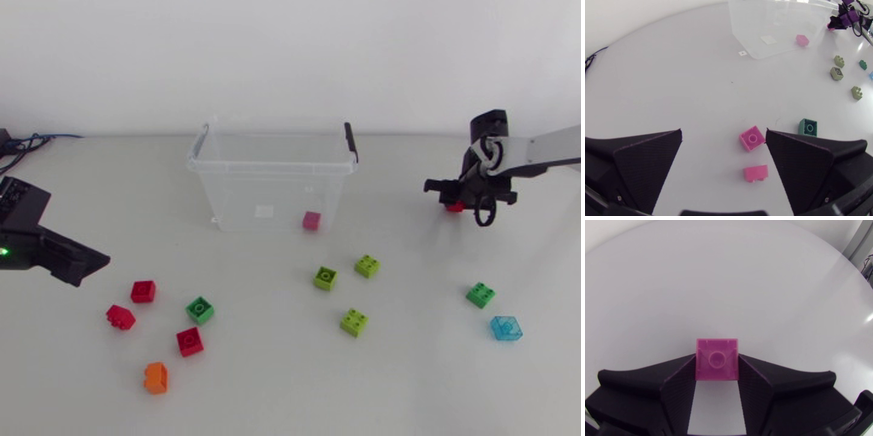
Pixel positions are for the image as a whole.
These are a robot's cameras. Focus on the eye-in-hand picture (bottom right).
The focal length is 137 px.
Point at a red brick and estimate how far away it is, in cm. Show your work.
Location: (718, 355)
Edges: (717, 338), (717, 380)
Size in the image = 380 - 338 = 42 px
Actual size ≈ 3.1 cm
Depth = focal length * actual size / size in the image = 137 * 3.1 / 42 = 10.1 cm
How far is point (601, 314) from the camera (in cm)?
13.7
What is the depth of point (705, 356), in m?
0.10
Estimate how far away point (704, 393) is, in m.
0.11
